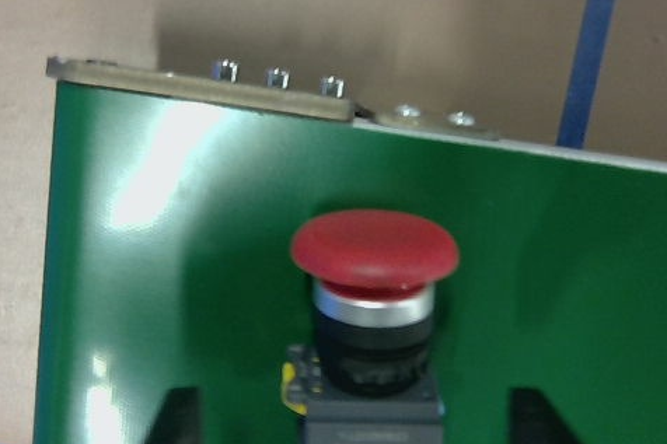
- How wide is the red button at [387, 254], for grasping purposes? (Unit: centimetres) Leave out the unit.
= 2.4
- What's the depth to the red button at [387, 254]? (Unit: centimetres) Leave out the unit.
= 16.1
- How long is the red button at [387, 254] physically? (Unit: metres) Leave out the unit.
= 0.043
